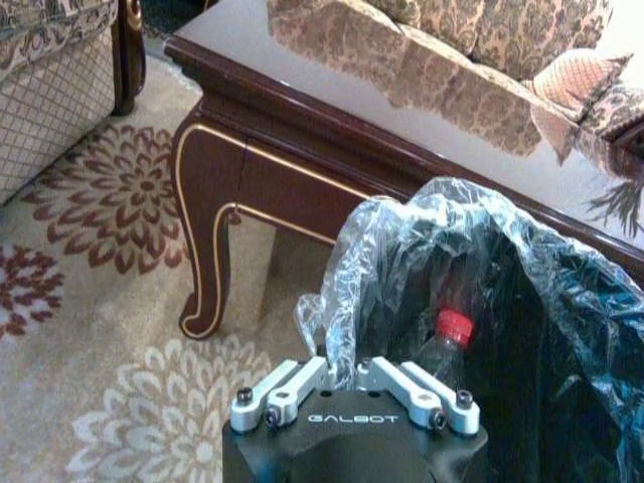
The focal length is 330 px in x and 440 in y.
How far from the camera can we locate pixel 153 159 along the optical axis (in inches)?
43.05

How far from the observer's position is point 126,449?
585mm

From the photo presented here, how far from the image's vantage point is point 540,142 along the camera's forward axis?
836mm

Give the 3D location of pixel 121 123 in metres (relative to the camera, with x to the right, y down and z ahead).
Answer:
(-0.730, -0.317, 1.144)

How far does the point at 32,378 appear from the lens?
601mm

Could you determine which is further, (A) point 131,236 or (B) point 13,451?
(A) point 131,236

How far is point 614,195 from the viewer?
2.491 feet

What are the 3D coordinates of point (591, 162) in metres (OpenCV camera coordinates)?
(0.734, -0.166, 0.899)

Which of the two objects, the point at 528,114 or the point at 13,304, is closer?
the point at 13,304

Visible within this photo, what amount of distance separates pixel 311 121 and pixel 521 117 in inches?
29.83

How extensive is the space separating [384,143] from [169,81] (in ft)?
4.278

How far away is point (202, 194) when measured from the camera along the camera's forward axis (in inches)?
22.90

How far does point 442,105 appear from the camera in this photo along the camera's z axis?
733mm

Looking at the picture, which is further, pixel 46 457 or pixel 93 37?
pixel 93 37

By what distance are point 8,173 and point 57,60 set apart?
0.754 feet

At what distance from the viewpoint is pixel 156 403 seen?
0.648 m

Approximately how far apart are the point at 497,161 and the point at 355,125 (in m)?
0.300
